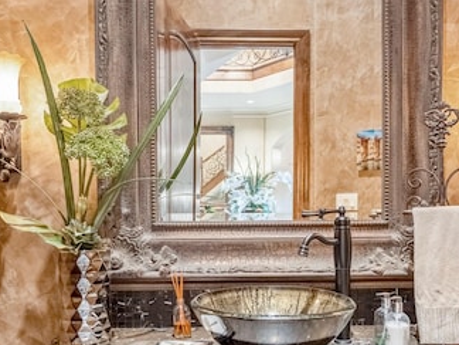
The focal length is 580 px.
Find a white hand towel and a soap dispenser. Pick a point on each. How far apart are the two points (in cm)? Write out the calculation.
White hand towel: pixel (446, 274), depth ≈ 156.4 cm
Soap dispenser: pixel (397, 331), depth ≈ 148.3 cm
Gap in the image plane ≈ 20.4 cm
Depth gap = 156.4 - 148.3 = 8.1 cm
Distance = sqrt(gap in the image plane^2 + depth gap^2) = sqrt(20.4^2 + 8.1^2) = 21.9 cm
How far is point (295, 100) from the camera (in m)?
1.811
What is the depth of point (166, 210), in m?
1.795
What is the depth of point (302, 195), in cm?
179.6
